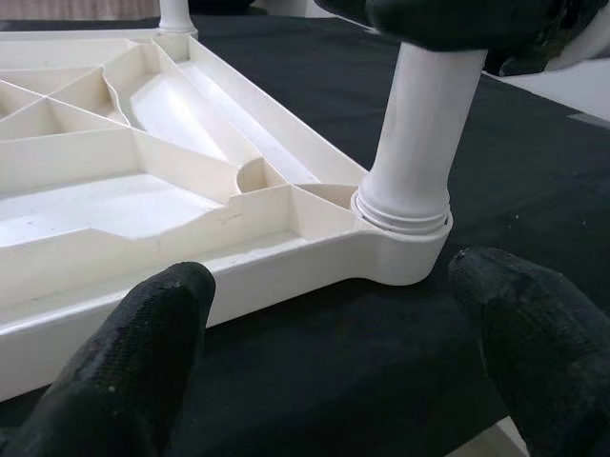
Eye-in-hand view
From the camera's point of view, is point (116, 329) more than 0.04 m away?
yes
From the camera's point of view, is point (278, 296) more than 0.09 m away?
yes
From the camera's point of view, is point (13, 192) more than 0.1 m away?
yes
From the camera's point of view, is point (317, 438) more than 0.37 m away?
no
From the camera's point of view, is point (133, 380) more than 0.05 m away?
yes
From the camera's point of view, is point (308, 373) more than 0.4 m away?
no
